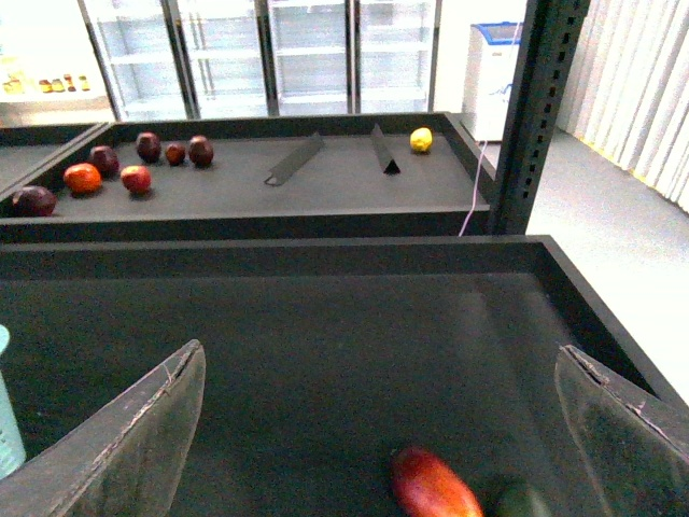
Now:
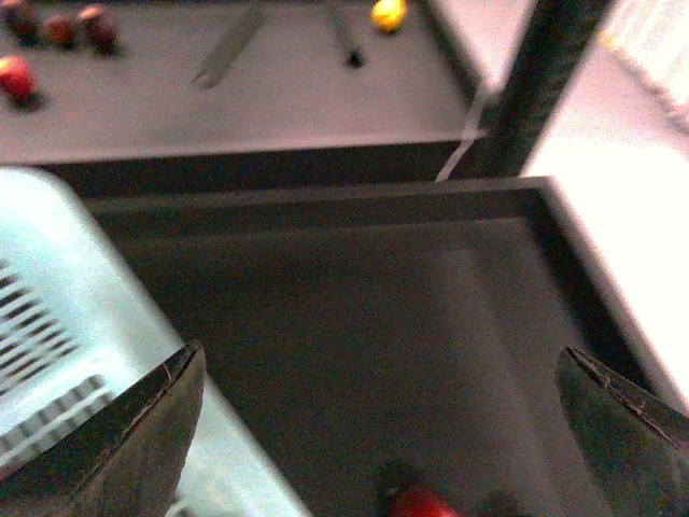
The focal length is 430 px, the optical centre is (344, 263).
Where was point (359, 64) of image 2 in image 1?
[396, 172]
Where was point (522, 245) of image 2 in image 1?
[531, 292]
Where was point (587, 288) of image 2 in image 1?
[583, 313]
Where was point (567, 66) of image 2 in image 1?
[544, 142]
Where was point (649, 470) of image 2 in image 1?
on the gripper
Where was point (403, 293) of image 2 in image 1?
[421, 321]
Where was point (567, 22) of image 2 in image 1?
[535, 109]
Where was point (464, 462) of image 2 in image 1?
[468, 444]
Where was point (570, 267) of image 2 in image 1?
[569, 300]
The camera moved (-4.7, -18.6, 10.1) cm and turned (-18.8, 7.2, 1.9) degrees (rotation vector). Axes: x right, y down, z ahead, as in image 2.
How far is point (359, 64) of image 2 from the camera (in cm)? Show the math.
Same point in image 1: (396, 172)
Lens distortion: small
Corrected for the turn = (396, 172) rotated by (18.8, -7.2, -1.9) degrees = (339, 7)
Parallax in y = 7 - 64 = -57 px
Pixels from centre = 7 - 263 = -256 px
Depth = (focal length · move down - pixels from centre · move ahead) / parallax = (430 · (-18.6) - (-256) · 10.1) / (-57) = (-7998 - (-2585.6)) / (-57) = -5412.4 / (-57) = 95.0 cm
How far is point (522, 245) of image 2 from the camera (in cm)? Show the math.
Same point in image 1: (531, 292)
Lens distortion: small
Corrected for the turn = (531, 292) rotated by (18.8, -7.2, -1.9) degrees = (473, 145)
Parallax in y = 145 - 245 = -100 px
Pixels from centre = 145 - 263 = -118 px
Depth = (focal length · move down - pixels from centre · move ahead) / parallax = (430 · (-18.6) - (-118) · 10.1) / (-100) = (-7998 - (-1191.8)) / (-100) = -6806.2 / (-100) = 68.1 cm
